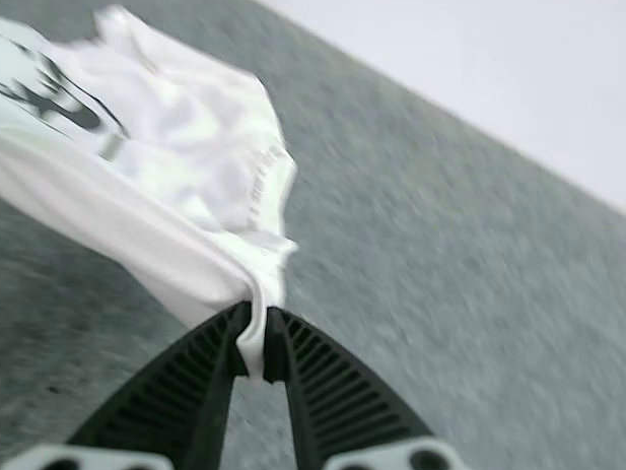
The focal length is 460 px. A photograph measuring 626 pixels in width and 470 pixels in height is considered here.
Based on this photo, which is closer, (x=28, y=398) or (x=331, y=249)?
(x=28, y=398)

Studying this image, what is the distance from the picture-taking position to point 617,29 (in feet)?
1.209

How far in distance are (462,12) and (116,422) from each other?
0.421m

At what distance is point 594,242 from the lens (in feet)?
1.399

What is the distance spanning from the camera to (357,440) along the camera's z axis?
8.2 cm

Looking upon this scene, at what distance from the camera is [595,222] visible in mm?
442

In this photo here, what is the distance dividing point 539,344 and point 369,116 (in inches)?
9.11

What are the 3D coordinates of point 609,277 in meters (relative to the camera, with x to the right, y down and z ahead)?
(0.256, 0.037, 0.408)

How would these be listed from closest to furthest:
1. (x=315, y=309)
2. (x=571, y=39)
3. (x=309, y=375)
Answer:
(x=309, y=375), (x=315, y=309), (x=571, y=39)

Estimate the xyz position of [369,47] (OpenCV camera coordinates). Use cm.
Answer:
(5.5, -18.1, 44.6)

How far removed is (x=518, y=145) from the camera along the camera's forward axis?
0.459m

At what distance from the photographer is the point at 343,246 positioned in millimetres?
333

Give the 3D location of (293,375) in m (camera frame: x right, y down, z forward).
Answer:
(-0.004, 0.030, 0.100)

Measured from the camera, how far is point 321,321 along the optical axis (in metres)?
0.294

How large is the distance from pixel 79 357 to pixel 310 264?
14.8 cm

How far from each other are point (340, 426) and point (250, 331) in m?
0.041

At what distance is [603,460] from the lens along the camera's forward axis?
0.310 meters

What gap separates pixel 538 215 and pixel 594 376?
0.143 meters

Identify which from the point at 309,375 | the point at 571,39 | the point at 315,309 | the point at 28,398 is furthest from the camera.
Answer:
the point at 571,39

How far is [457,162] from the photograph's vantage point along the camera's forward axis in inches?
16.63

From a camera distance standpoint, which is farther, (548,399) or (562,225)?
(562,225)

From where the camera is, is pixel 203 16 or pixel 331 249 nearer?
pixel 331 249

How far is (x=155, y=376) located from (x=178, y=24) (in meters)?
0.401
